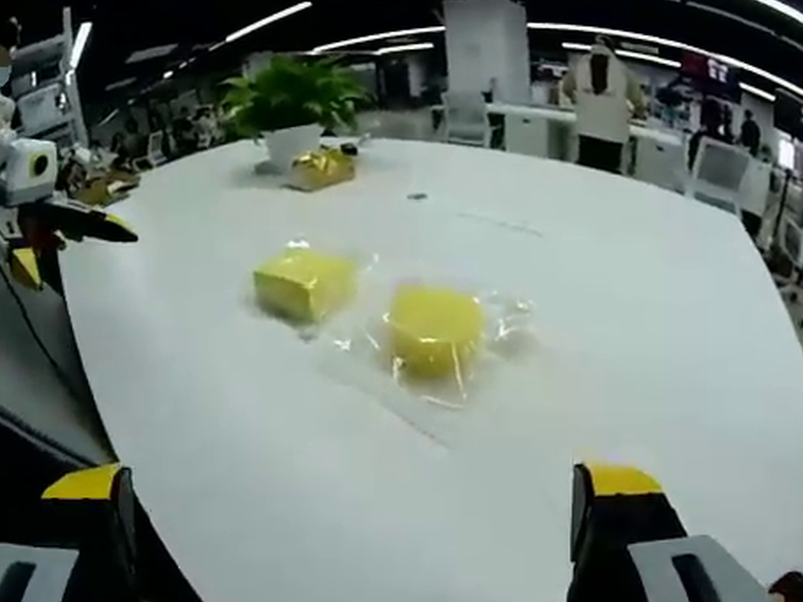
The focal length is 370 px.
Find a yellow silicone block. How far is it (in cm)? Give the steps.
Pixel: (436, 322)
Opposite edges: (392, 331), (480, 331)
Size in the image = 480 − 392 = 88 px
Physical size ≈ 6.9 cm
Depth = focal length × physical size / size in the image = 370 × 6.9 / 88 = 29.0 cm
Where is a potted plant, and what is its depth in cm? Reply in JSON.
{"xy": [295, 101], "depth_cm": 81.4}
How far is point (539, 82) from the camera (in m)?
4.242
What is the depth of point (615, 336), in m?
0.292
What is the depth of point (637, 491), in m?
0.067
